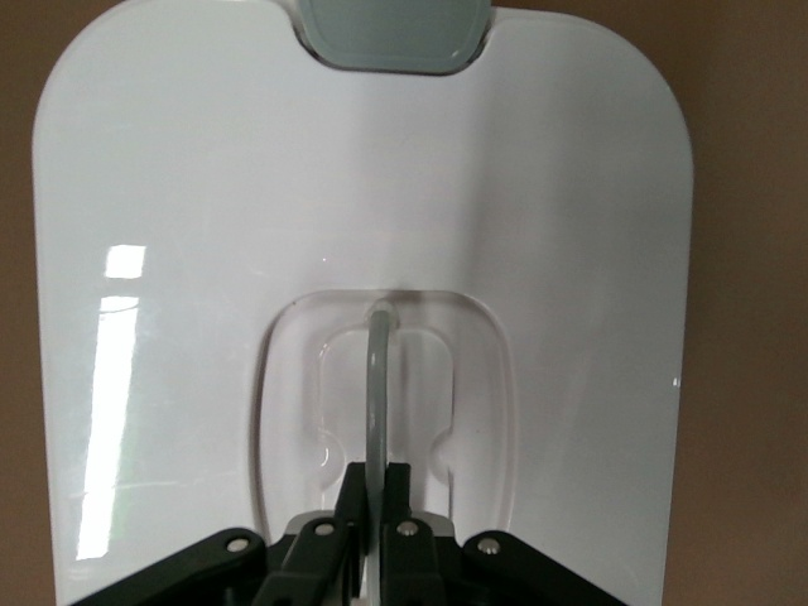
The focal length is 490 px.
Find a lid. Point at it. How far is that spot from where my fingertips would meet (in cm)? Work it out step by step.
Where the fingertips would meet: pixel (377, 493), depth ≈ 16.4 cm
Lid: pixel (190, 253), depth ≈ 21.4 cm
Forward = object depth - fingertip depth = 21.4 - 16.4 = 5.0 cm
Right of the fingertips ≈ -8.5 cm
Down from the fingertips ≈ -8.7 cm
Total distance = √(forward² + right² + down²) = √(5.0² + (-8.5)² + (-8.7)²) = 13.2 cm
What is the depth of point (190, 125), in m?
0.21
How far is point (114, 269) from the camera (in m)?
0.21
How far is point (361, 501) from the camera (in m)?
0.14
